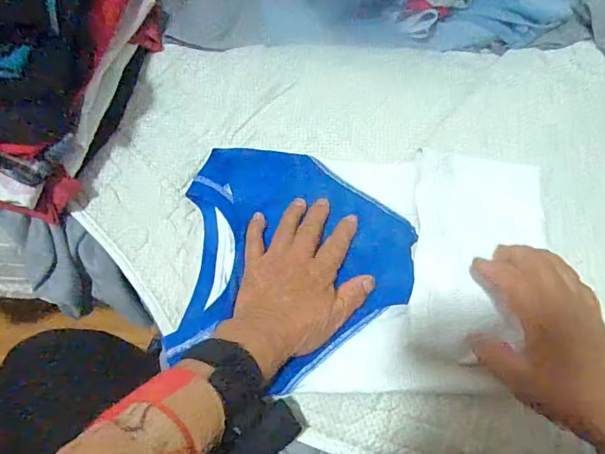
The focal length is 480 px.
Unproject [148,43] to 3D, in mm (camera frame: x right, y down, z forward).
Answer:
(-184, -219, 567)

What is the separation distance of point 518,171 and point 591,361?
20.6 centimetres

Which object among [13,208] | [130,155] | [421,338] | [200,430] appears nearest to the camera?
[200,430]

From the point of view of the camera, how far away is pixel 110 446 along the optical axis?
0.856 ft

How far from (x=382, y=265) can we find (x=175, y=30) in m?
0.385

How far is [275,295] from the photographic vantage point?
1.312ft

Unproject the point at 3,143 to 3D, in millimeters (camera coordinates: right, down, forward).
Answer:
(-265, -74, 418)

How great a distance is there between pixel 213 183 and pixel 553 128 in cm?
35.7

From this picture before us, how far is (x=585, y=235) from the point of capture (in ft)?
1.491

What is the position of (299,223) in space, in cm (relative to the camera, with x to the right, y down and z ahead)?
(-0.2, -0.4, 44.3)

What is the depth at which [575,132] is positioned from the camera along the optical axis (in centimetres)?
50.2

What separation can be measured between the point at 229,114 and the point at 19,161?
215 mm

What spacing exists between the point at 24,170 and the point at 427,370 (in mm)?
388

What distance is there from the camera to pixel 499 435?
37.8cm

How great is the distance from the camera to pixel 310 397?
1.252ft

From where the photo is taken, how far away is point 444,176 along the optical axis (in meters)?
0.459

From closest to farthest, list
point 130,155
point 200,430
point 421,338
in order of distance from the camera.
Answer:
point 200,430, point 421,338, point 130,155

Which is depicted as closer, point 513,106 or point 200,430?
point 200,430

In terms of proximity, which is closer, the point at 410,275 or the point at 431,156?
the point at 410,275

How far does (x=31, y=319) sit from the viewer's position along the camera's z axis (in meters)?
0.869

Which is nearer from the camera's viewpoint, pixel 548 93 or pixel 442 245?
pixel 442 245

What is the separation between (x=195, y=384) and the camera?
0.301 metres

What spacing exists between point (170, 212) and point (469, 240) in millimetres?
293
